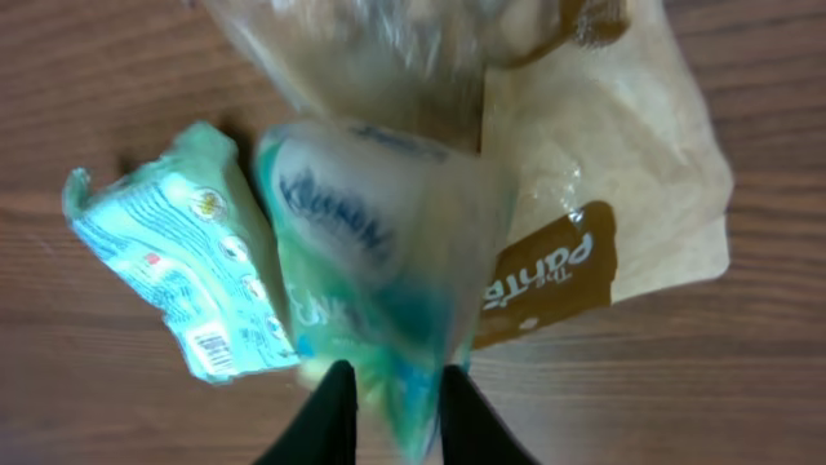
For the teal packet at column 173, row 226 to come early in a sideways sweep across the picture, which side should the sweep start on, left or right? -> Left.
From the camera's own point of view, is the teal packet at column 173, row 226 toward its left or right? -> Left.
